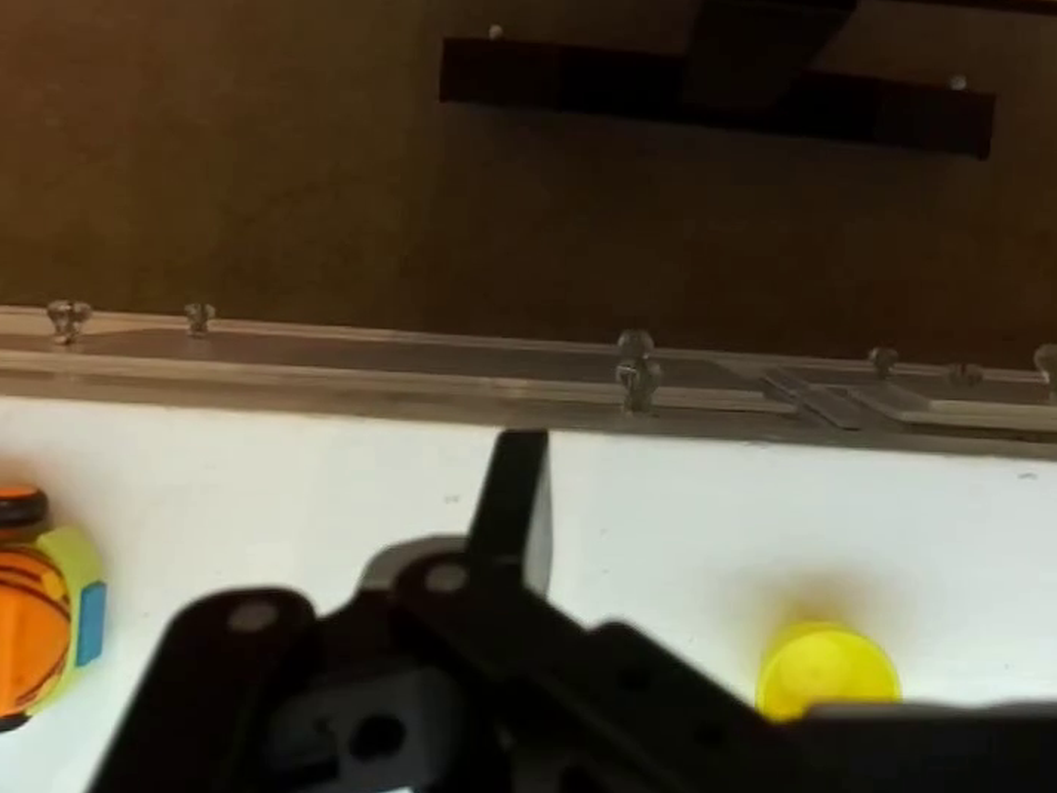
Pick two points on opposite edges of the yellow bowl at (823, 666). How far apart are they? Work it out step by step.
Actual span ~ 5.2 cm
Opposite edges: (759, 677), (885, 655)
Span in the image = sqrt((885 - 759)**2 + (677 - 655)**2) = 128 px
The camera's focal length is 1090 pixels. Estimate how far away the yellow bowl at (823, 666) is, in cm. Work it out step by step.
Depth = focal length * actual span / span in the image = 1090 * 5.2 / 128 = 44.3 cm
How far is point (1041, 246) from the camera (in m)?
1.360
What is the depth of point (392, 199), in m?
1.349
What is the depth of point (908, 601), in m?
0.472
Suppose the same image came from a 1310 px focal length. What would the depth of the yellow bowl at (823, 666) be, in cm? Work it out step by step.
Depth = focal length * actual span / span in the image = 1310 * 5.2 / 128 = 53.2 cm
